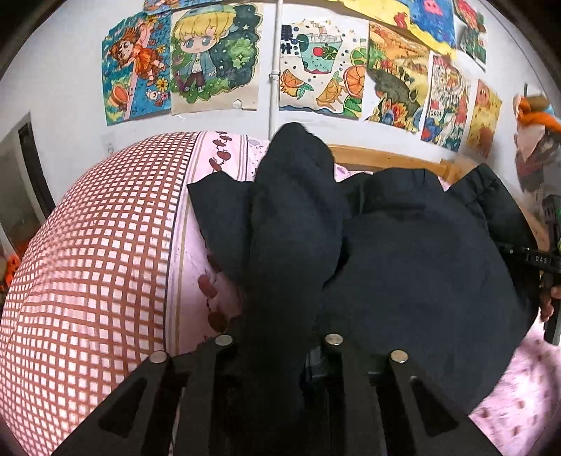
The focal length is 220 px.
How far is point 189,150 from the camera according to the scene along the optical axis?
0.749ft

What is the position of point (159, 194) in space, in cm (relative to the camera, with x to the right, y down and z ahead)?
(-11.2, -4.4, 17.8)

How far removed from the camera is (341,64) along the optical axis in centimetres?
42.8

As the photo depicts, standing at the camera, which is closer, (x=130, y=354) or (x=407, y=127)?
(x=130, y=354)

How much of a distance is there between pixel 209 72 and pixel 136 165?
420 millimetres

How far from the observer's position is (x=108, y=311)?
0.358 ft

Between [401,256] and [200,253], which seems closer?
[401,256]

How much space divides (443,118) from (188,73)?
859 millimetres

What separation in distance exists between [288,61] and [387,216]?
0.532 m

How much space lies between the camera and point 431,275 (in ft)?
0.367

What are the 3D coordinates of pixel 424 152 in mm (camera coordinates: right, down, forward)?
(548, -335, 621)

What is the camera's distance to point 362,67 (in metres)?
0.433

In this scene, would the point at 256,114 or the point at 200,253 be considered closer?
the point at 200,253

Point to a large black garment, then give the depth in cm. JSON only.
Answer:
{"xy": [414, 274], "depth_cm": 11.4}

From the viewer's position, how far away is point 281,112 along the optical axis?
0.524m

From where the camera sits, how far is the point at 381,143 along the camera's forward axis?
0.604m

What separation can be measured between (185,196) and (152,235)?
52mm

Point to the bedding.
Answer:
[87,253]

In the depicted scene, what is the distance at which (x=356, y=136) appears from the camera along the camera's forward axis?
587mm
